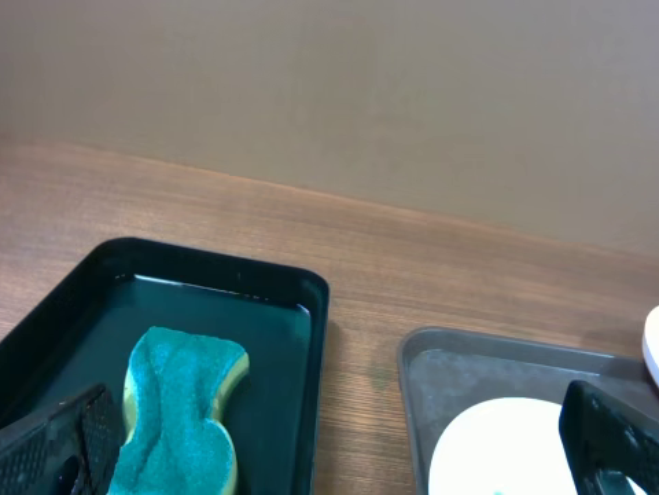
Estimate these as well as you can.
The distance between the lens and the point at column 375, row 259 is 49.5 cm.
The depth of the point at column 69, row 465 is 8.2 cm.
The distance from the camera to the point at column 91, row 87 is 56.6 cm.
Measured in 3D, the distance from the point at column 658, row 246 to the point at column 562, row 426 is 70.4 cm.
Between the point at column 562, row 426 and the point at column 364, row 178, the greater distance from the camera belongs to the point at column 364, row 178.
